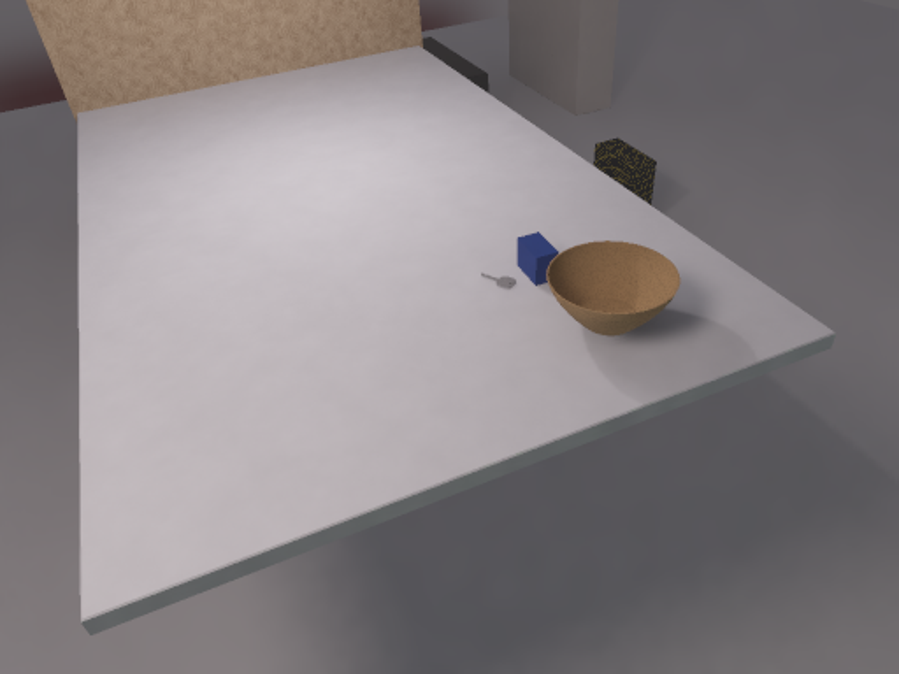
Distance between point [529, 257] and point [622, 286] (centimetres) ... 14.8
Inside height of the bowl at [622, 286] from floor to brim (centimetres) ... 7.0
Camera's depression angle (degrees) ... 39
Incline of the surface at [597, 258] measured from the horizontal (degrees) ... 61
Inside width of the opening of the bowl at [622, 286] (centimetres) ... 17.5
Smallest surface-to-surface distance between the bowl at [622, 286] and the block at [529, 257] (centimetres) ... 4.0
